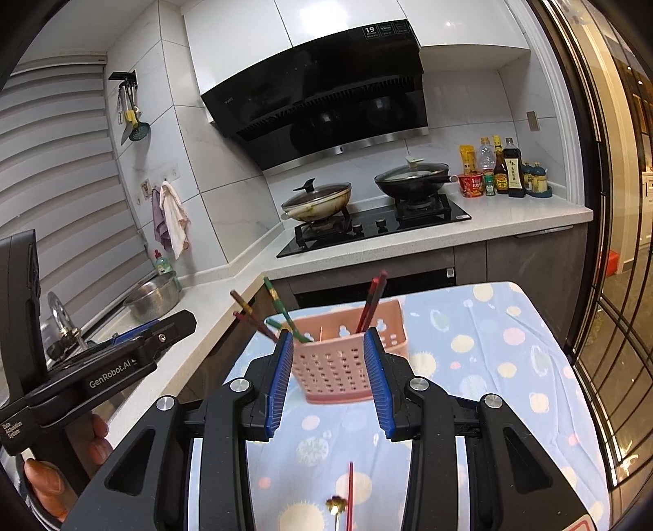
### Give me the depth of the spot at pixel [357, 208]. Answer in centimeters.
129.9 centimeters

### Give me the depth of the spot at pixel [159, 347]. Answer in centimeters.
12.8 centimeters

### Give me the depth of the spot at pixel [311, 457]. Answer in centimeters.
30.0 centimeters

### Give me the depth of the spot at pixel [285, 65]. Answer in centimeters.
70.4 centimeters

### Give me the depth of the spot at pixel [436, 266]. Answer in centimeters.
78.2 centimeters

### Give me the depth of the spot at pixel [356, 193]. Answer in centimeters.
128.8 centimeters

